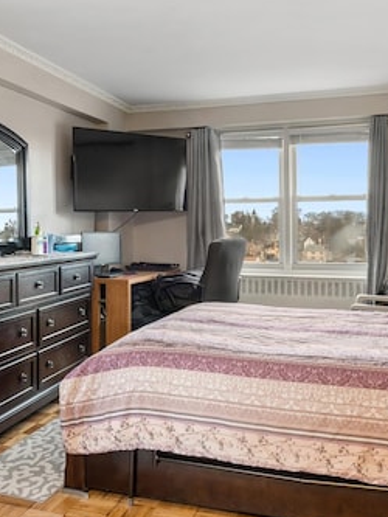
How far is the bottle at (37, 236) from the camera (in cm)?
382.4
